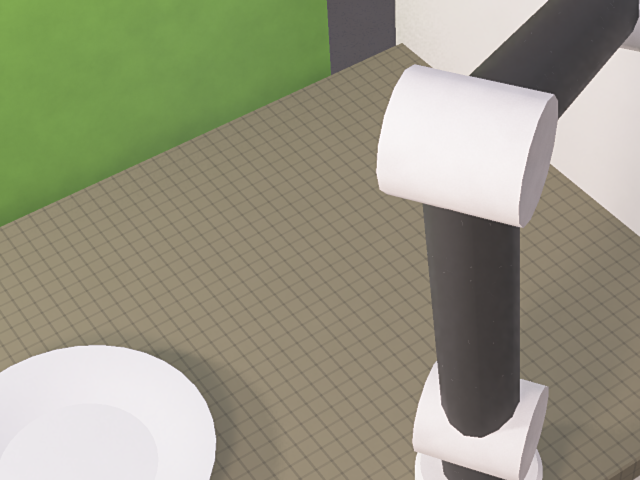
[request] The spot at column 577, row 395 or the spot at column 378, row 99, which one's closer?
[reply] The spot at column 577, row 395.
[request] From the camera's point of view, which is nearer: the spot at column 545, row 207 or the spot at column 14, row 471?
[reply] The spot at column 14, row 471.
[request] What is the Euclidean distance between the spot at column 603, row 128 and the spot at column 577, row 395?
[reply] About 0.26 meters.
